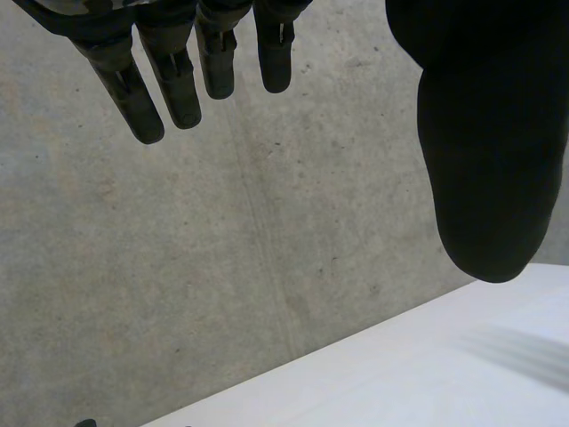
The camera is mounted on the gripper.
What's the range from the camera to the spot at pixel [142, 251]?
Approx. 61.1 cm
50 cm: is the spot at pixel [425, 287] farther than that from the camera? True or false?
True
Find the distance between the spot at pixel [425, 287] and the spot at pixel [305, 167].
Approx. 40.1 cm
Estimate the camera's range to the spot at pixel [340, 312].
Approx. 73.5 cm
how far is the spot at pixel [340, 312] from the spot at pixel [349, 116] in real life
Approx. 42.4 cm
